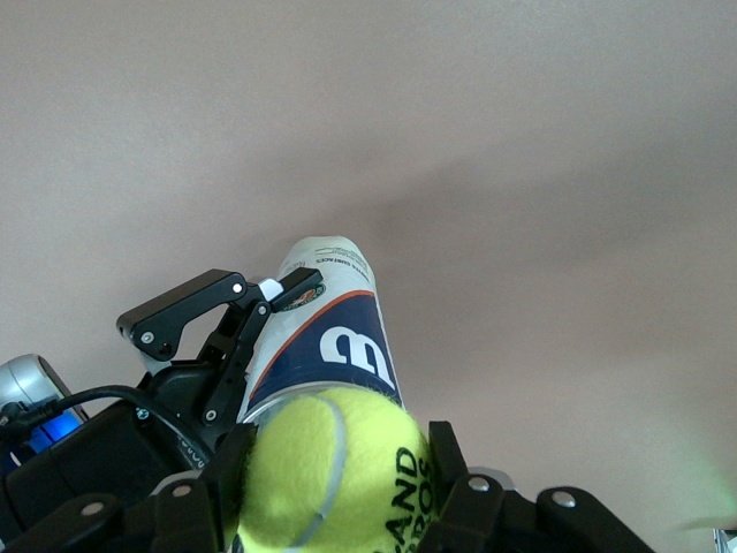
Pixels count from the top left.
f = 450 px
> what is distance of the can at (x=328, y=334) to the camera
18.8 centimetres.
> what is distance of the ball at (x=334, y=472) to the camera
11.5 centimetres.
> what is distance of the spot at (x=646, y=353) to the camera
44.4 centimetres.
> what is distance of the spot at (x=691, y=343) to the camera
43.4 centimetres.
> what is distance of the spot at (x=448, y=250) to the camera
42.3 centimetres.
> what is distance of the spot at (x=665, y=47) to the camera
33.2 centimetres.
